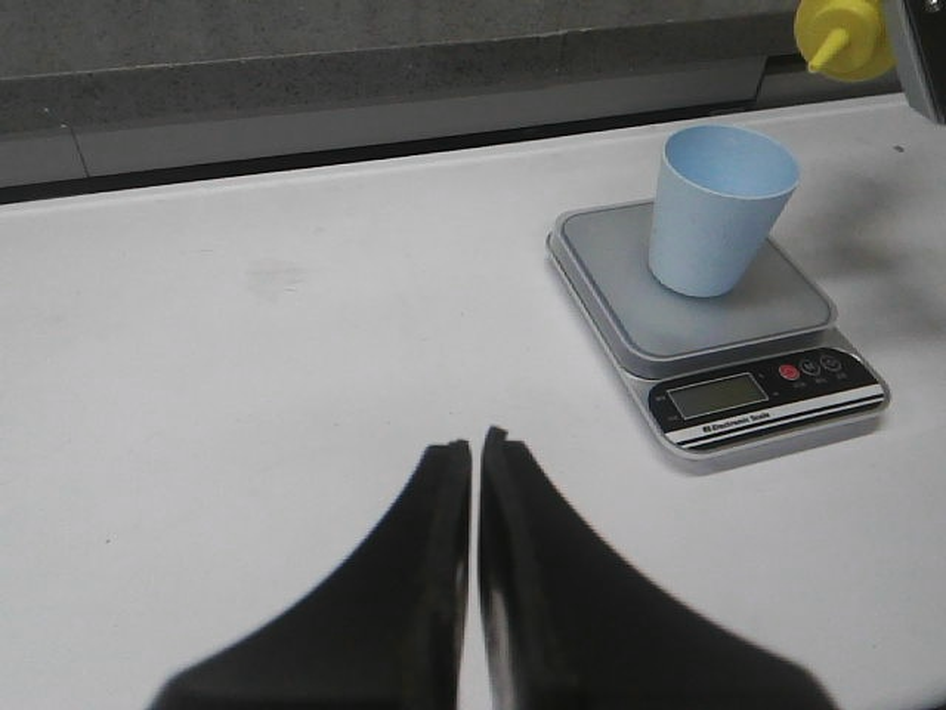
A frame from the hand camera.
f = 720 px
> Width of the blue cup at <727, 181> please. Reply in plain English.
Around 6 cm across.
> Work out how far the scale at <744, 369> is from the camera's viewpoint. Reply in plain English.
Depth: 43 cm.
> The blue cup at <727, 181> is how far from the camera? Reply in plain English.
The depth is 44 cm.
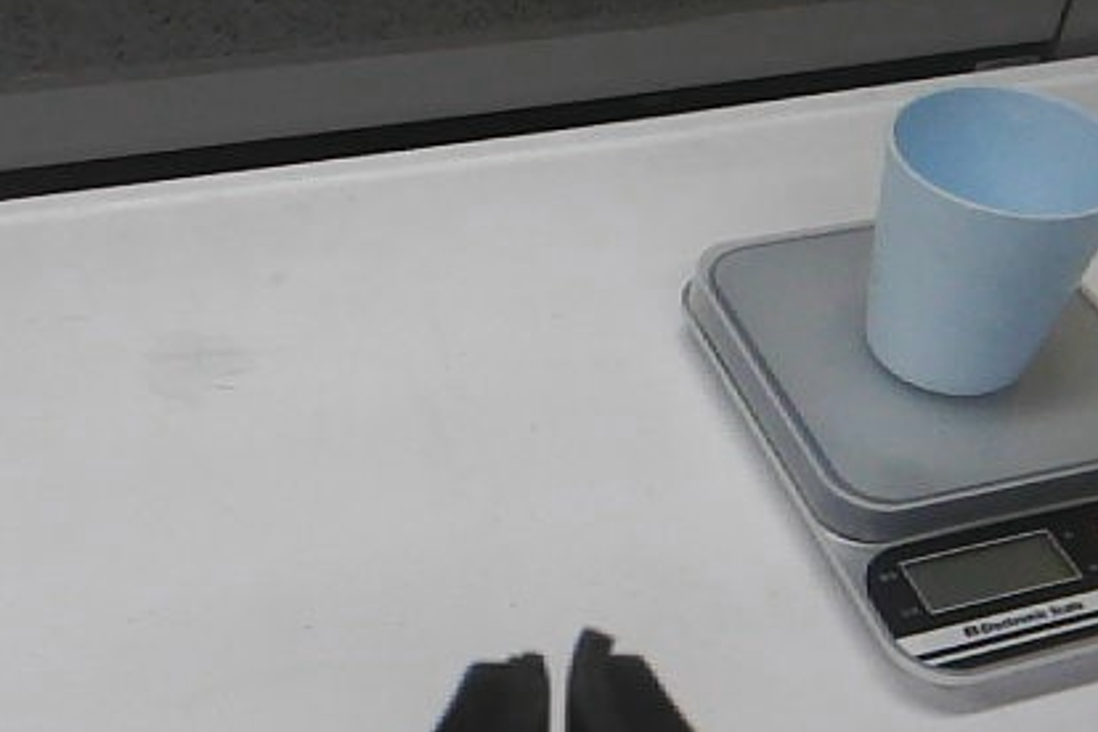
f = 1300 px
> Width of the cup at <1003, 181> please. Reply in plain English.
Around 6 cm across.
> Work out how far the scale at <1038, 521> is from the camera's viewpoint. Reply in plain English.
Depth: 43 cm.
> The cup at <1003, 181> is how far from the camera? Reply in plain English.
The depth is 44 cm.
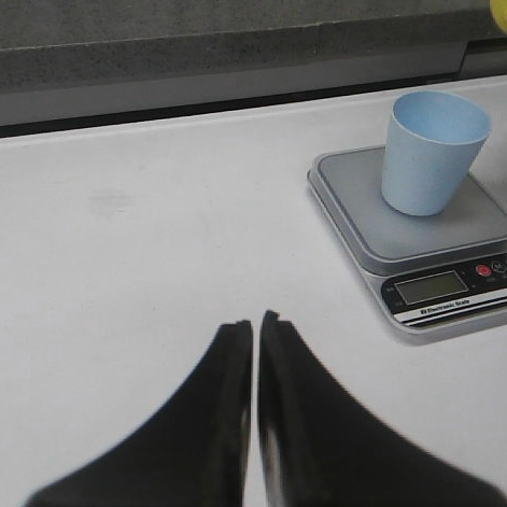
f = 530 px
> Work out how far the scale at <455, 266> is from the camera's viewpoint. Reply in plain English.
Depth: 43 cm.
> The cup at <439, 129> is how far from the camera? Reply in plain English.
The depth is 44 cm.
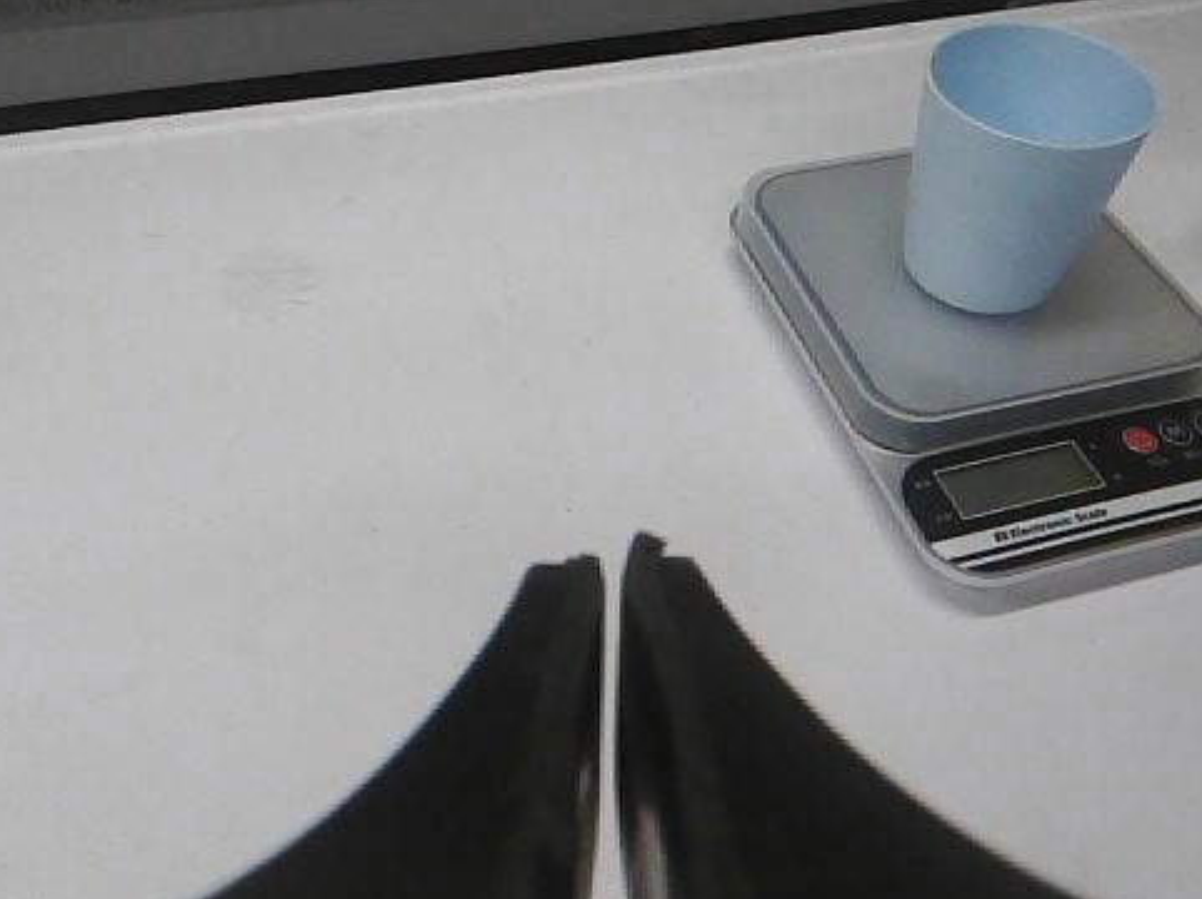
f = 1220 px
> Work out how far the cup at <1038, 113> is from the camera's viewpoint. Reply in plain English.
Depth: 44 cm.
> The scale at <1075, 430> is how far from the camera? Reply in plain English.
The depth is 43 cm.
